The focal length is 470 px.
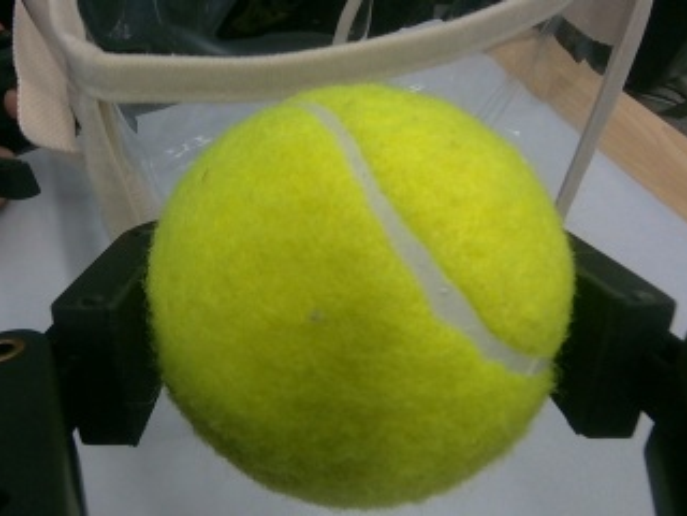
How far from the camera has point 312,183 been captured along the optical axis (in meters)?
0.062

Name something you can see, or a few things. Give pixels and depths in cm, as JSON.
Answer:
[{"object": "yellow tennis ball", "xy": [357, 291], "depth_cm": 6.0}]

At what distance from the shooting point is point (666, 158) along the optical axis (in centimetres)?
41.5

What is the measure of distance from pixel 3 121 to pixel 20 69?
0.584 ft

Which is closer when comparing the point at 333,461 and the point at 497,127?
the point at 333,461

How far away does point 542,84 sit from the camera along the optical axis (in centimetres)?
43.5

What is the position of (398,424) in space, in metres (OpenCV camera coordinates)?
(0.007, 0.022, 0.062)

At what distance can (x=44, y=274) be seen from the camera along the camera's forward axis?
1.023 feet

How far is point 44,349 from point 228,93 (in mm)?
65

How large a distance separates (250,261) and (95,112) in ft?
0.254

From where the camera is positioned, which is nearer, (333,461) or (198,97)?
(333,461)

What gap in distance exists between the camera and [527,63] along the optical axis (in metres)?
0.453

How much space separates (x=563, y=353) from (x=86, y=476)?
0.261 metres

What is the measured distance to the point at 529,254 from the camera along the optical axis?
0.067 m

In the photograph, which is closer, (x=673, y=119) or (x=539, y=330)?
(x=539, y=330)

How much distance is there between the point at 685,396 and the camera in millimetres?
69

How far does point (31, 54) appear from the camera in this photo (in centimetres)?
17.0

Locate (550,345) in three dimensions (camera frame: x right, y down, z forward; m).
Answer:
(0.030, 0.013, 0.071)
